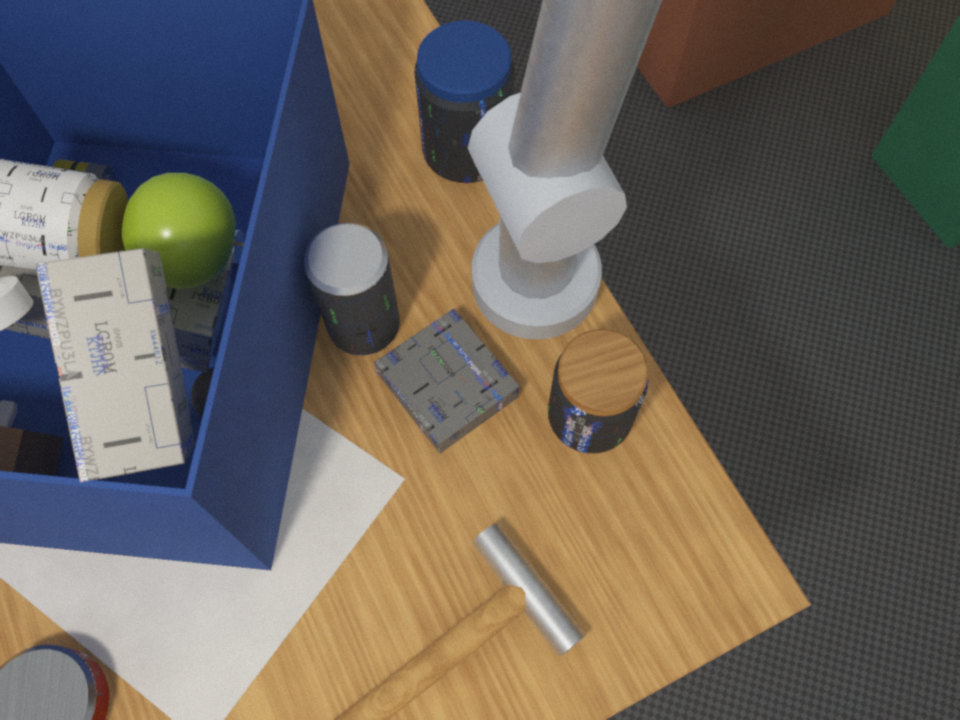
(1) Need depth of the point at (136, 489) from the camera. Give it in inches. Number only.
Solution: 21.1
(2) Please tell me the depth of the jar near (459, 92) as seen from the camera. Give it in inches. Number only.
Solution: 30.3
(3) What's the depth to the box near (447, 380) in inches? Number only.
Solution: 30.5
